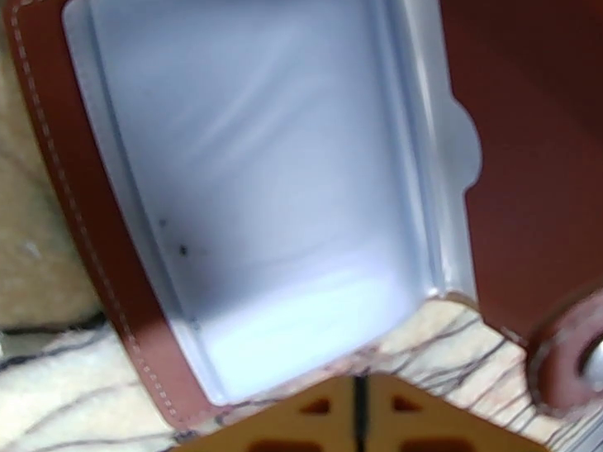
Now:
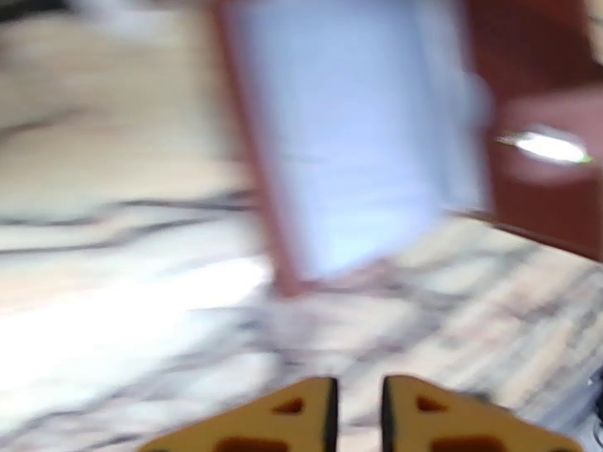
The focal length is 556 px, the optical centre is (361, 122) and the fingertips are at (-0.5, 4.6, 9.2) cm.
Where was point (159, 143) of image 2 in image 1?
out of view
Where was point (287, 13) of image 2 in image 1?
[143, 16]
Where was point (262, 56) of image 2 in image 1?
[101, 88]
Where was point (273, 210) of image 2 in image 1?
[165, 318]
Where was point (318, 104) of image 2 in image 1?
[202, 149]
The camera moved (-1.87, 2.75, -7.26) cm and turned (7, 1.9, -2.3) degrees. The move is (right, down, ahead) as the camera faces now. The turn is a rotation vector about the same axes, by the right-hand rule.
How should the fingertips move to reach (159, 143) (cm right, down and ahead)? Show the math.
Same point in image 1: out of view, so can't triangulate
Estimated depth ≈ 15.5 cm
Right of the camera ≈ -5.9 cm
Down from the camera ≈ 0.6 cm
From the fingertips = (right, down, depth) - fingertips = (-5.9, 0.6, 15.5) - (-0.5, 4.6, 9.2) = (-5.4, -4.0, 6.3) cm
Between the fingers? no
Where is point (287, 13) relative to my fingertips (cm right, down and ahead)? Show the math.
Same point in image 1: (143, 16)
Lens distortion: small
Without the rotation = (143, 16) rotated by (-7, -1.9, 2.3) degrees = (128, 75)
Shift in x = 128 - 287 = -159 px
Pixels from centre = 128 - 361 = -233 px
Depth = (focal length × move right - pixels from centre × move ahead) / shift = (556 × (-1.87) - (-233) × (-7.26)) / (-159) = (-1039.72 - 1691.58) / (-159) = -2731.3 / (-159) = 17.2 cm
Right of the camera = (x - centre x) × depth / focal length = (287 - 361) × 17.2 / 556 = -2.3 cm
Down from the camera = (y - centre y) × depth / focal length = (13 - 122) × 17.2 / 556 = -3.4 cm
From the fingertips = (right, down, depth) - fingertips = (-2.3, -3.4, 17.2) - (-0.5, 4.6, 9.2) = (-1.8, -8.0, 8.0) cm
Between the fingers? no
